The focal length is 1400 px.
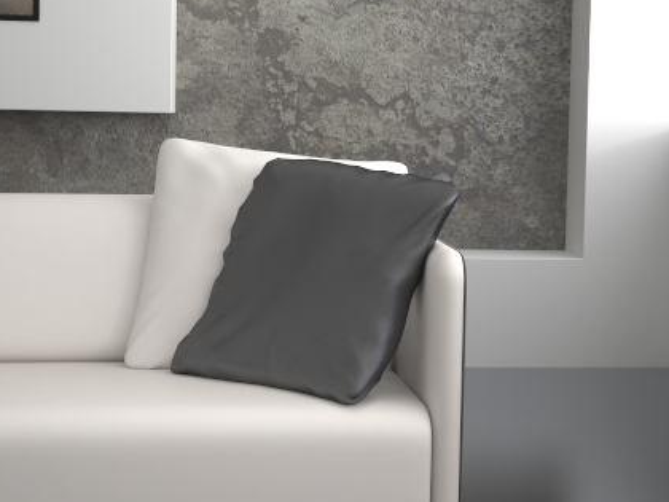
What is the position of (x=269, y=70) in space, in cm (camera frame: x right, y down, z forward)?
(-23, -65, 507)

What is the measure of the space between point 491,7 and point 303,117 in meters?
0.80

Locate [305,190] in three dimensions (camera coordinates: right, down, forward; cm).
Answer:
(-6, -12, 285)

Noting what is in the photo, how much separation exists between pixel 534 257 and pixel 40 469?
9.21 feet

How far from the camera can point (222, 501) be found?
2.49m

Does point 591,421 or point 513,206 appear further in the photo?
point 513,206

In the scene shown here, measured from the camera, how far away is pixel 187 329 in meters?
2.92

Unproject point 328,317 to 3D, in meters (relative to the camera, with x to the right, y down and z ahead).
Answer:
(-0.01, 0.12, 2.64)

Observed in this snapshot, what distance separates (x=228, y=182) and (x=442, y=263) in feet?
2.19

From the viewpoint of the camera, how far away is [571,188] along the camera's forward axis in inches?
201

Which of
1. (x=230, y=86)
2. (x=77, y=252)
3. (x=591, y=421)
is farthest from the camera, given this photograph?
(x=230, y=86)

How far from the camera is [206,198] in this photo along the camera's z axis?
300 centimetres

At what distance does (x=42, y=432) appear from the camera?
96.5 inches

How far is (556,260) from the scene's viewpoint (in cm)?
493

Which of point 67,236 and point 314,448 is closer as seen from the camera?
point 314,448

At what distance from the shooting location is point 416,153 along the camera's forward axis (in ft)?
16.8

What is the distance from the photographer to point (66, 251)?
3.03 metres

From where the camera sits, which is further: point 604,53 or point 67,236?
point 604,53

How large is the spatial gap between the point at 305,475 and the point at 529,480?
1133 mm

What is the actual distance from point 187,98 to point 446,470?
110 inches

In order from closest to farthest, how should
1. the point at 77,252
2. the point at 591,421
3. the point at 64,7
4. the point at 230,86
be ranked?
the point at 77,252, the point at 591,421, the point at 64,7, the point at 230,86

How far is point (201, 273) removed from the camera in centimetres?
294

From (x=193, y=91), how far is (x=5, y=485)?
9.14 ft
